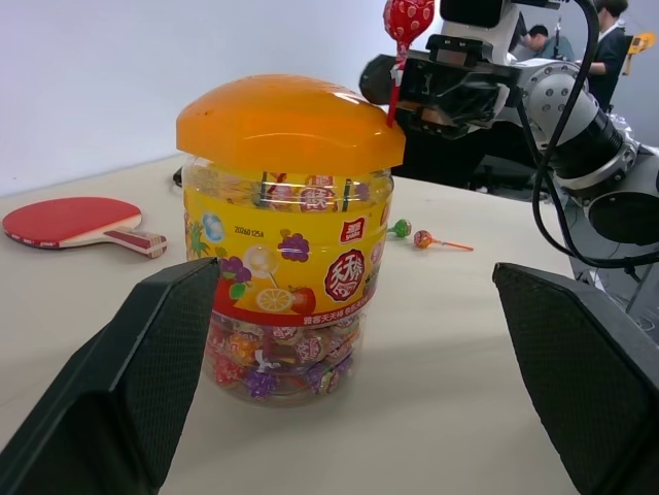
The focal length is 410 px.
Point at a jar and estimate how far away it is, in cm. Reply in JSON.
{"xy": [289, 185], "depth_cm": 21.0}
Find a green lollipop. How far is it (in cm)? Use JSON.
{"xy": [402, 229], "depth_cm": 55.4}
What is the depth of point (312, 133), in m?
0.201
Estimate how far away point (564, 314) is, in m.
0.073
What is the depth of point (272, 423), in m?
0.286
